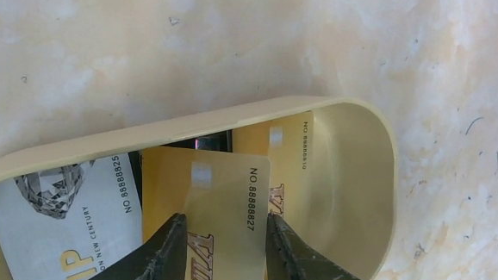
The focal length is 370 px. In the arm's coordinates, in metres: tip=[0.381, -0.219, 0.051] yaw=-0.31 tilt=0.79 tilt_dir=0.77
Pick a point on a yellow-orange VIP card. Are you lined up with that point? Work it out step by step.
Yellow-orange VIP card: pixel (208, 184)
Going straight down, the gripper lands at: (225, 224)
Error right in the picture ≈ -0.006 m
Error up in the picture ≈ 0.017 m
Picture right, in the arm's axes = (cos(yaw), sin(yaw)) = (cos(-0.31), sin(-0.31)) = (0.952, -0.305)
Picture up, in the arm's axes = (-sin(yaw), cos(yaw)) = (0.305, 0.952)
Move = error right · picture right + error up · picture up = -0.006 · (0.952, -0.305) + 0.017 · (0.305, 0.952) = (-0.001, 0.018) m
New position = tip + move = (0.381, -0.219) + (-0.001, 0.018) = (0.380, -0.201) m
Distance to move = √((-0.001)² + 0.018²) = 0.018 m
Lined up (within 0.02 m)? 0.018 < 0.02, so yes
